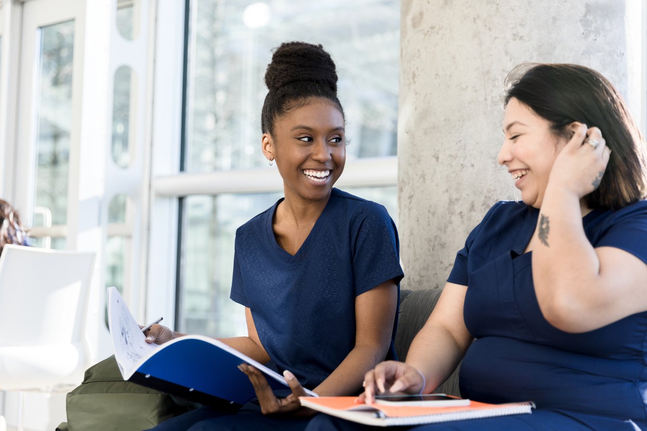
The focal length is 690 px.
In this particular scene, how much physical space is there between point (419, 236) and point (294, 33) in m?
2.19

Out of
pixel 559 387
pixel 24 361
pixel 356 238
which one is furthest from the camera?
pixel 24 361

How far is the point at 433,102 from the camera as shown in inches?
87.2

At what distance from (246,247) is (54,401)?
3070mm

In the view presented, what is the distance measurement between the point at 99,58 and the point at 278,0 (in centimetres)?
118

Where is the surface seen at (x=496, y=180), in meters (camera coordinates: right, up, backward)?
(0.52, 0.10, -2.07)

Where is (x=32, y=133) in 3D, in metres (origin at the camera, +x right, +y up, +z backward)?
(-1.98, 0.56, -4.71)

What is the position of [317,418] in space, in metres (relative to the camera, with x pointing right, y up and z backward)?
(-0.01, -0.34, -1.17)

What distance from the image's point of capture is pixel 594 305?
1.13 m

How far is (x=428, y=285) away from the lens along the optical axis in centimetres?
221

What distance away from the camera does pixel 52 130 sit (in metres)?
4.64

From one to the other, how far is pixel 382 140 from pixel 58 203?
2265mm

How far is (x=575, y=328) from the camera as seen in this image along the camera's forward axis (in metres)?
1.16

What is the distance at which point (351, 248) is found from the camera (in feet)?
5.72

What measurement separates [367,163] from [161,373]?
2331 millimetres

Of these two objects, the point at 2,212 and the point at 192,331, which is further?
the point at 192,331

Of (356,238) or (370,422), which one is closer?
(370,422)

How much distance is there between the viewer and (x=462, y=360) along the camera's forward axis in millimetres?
1503

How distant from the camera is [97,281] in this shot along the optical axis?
425 centimetres

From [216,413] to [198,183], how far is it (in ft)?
9.20

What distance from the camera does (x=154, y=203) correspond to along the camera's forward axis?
4.49m

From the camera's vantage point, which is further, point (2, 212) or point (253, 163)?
point (253, 163)

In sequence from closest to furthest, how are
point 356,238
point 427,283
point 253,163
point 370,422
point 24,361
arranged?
point 370,422 → point 356,238 → point 427,283 → point 24,361 → point 253,163
